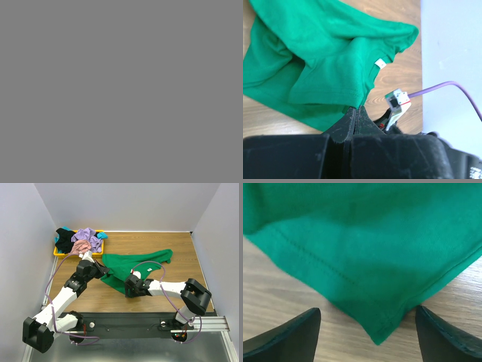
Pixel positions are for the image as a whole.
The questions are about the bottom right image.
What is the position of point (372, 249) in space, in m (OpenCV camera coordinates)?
(0.006, -0.015, 0.138)

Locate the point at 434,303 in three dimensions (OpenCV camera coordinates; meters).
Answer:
(0.050, 0.022, 0.142)

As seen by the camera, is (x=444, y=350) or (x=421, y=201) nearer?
(x=444, y=350)

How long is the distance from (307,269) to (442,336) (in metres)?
0.10

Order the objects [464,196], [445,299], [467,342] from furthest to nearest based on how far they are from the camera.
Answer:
[445,299] > [464,196] > [467,342]

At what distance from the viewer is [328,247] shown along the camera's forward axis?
0.14m

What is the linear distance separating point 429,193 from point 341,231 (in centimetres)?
5.8

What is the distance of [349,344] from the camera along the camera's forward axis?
173 mm

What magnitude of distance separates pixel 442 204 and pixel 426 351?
0.09 metres

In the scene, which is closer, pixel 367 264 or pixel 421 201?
pixel 421 201

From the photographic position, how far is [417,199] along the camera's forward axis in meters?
0.12

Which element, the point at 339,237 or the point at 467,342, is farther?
the point at 339,237

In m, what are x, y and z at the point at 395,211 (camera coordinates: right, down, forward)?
(0.020, -0.036, 0.127)

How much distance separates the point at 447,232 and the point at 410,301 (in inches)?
2.03

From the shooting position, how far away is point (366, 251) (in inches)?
5.46

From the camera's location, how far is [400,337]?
0.522ft

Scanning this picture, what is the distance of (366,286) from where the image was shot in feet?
0.49

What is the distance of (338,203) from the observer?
0.13 metres

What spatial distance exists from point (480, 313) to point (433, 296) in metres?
0.03

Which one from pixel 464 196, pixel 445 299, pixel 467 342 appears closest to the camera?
pixel 467 342

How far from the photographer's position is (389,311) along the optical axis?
0.499 feet

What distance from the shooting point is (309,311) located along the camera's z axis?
0.14m

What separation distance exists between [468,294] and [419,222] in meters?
0.06
